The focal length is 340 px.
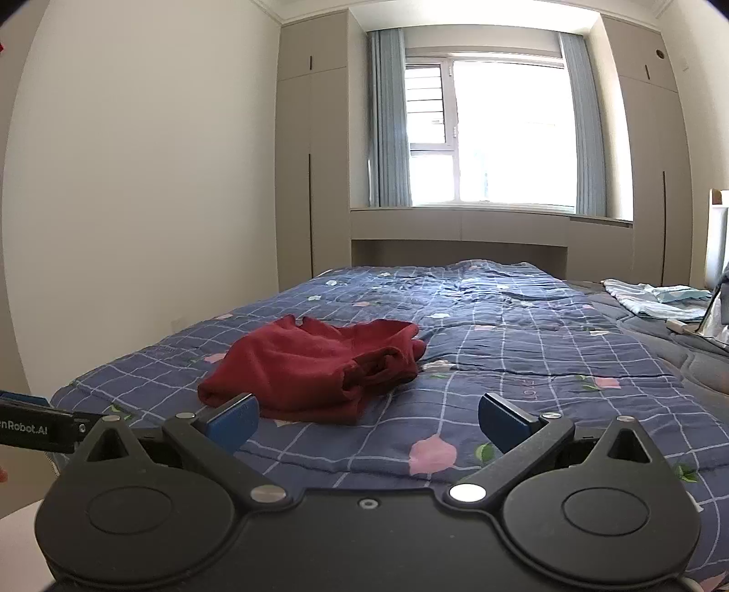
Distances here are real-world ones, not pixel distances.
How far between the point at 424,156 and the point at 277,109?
1.19 m

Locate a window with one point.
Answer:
(501, 132)

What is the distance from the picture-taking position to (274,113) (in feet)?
6.69

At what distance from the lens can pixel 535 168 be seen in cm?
220.7

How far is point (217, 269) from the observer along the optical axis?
171.7 centimetres

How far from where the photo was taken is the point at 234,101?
5.367 feet

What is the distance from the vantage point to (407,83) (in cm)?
236.5

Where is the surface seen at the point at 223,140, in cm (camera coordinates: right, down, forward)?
(-82.8, -97.6, 162.2)

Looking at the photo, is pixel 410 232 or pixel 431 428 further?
pixel 410 232

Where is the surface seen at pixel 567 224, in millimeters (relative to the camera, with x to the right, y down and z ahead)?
(1180, -532, 1737)

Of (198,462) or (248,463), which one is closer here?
(198,462)

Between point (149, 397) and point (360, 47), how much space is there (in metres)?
2.73

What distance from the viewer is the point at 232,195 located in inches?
69.96

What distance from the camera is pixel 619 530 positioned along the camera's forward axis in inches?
1.44

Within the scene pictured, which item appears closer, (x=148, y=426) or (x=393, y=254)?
(x=148, y=426)

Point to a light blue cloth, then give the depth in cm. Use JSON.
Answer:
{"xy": [656, 298], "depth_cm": 93.1}

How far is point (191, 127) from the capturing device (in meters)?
1.37

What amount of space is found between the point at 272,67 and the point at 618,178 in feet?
8.37

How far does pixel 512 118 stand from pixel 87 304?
2.94m
